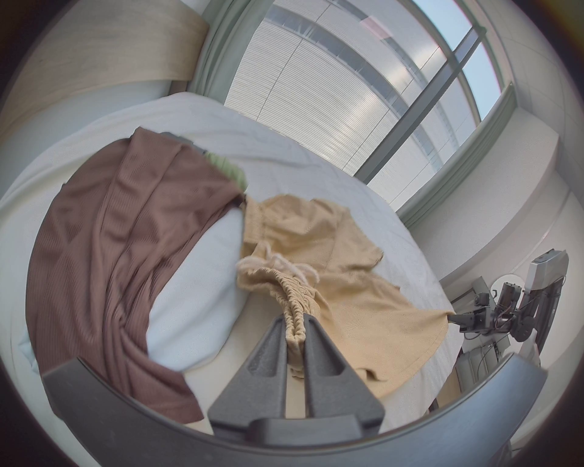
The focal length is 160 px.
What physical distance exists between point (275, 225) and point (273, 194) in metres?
0.18

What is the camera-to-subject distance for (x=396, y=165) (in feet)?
4.31

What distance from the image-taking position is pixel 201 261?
6.19 inches

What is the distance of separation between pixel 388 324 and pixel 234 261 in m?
0.29

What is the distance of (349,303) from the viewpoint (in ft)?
0.84

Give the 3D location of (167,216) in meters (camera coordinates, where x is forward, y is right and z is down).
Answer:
(0.156, -0.147, -0.021)

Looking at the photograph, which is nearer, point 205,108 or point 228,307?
point 228,307

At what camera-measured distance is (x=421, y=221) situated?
167.2cm

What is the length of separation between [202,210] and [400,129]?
1662 mm

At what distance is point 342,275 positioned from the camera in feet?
0.88

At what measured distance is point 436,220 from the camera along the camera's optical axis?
1.56 m

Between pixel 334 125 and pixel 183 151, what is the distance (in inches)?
49.79

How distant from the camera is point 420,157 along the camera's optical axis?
4.093 ft

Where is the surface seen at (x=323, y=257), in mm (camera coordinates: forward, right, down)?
(284, 58, 44)

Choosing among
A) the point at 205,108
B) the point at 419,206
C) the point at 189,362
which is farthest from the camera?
the point at 419,206

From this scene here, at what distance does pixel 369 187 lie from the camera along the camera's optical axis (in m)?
1.43

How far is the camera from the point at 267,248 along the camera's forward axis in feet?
0.63

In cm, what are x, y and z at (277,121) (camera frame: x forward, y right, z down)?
(102.7, -10.6, -84.2)

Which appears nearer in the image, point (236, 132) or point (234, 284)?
point (234, 284)

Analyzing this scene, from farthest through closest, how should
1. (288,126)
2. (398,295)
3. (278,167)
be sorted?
(288,126), (278,167), (398,295)

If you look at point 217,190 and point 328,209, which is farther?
point 328,209

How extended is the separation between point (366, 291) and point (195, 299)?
30.8 centimetres

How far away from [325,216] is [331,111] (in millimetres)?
1156
